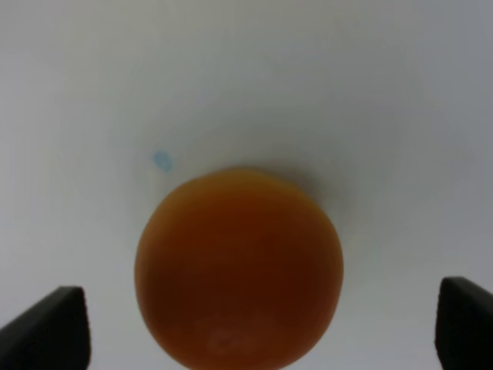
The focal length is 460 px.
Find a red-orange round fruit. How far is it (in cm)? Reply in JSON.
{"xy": [238, 266], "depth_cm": 12.6}
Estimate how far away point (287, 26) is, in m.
0.149
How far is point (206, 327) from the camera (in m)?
0.127
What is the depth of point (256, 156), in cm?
16.2
